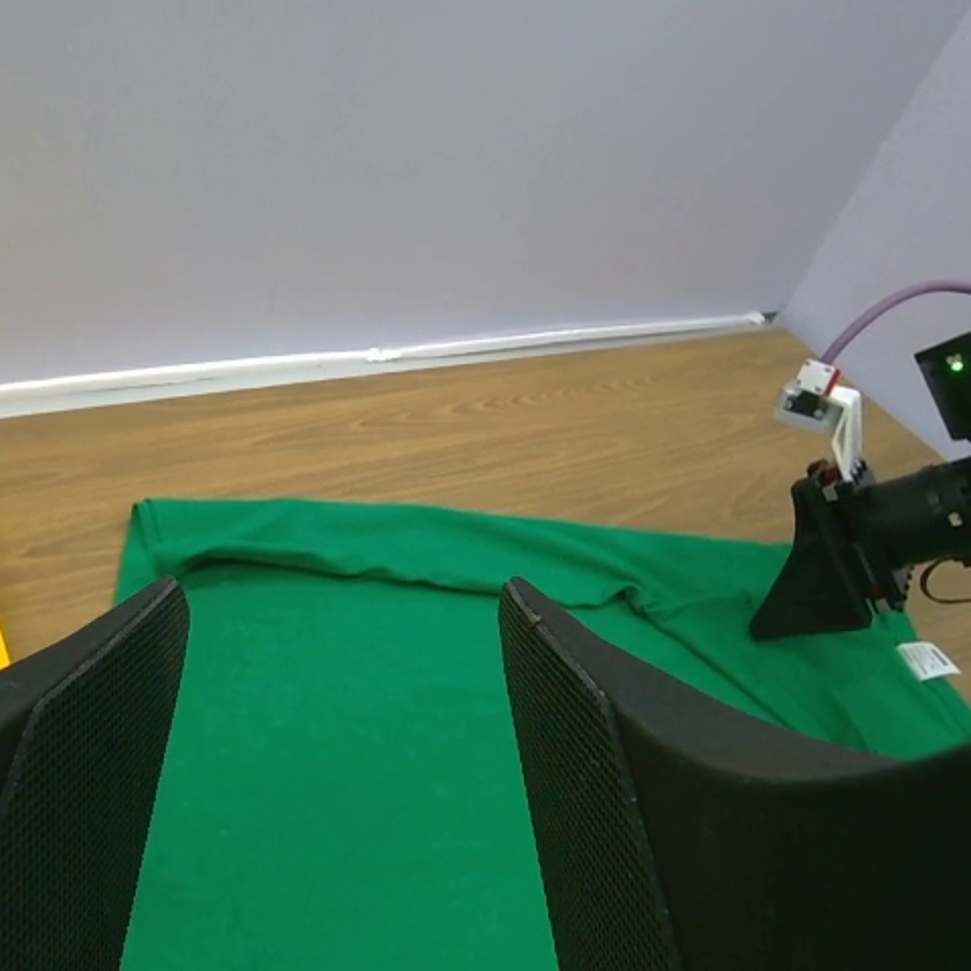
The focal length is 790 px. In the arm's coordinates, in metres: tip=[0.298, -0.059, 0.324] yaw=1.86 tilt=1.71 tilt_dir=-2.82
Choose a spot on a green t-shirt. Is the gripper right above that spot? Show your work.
Green t-shirt: pixel (340, 828)
Spot straight below the gripper: below the picture
Offset right in the picture ≈ 0.038 m
Offset up in the picture ≈ 0.096 m
Picture right, in the arm's axes = (cos(yaw), sin(yaw)) = (cos(1.86), sin(1.86)) = (-0.285, 0.958)
Picture up, in the arm's axes = (-sin(yaw), cos(yaw)) = (-0.958, -0.285)
Move = offset right × picture right + offset up × picture up = 0.038 × (-0.285, 0.958) + 0.096 × (-0.958, -0.285) = (-0.103, 0.009) m
New position = tip + move = (0.298, -0.059) + (-0.103, 0.009) = (0.195, -0.050) m
Length of the move = √((-0.103)² + 0.009²) = 0.103 m
Lined up (within 0.02 m)? 0.103 ≥ 0.02, so no
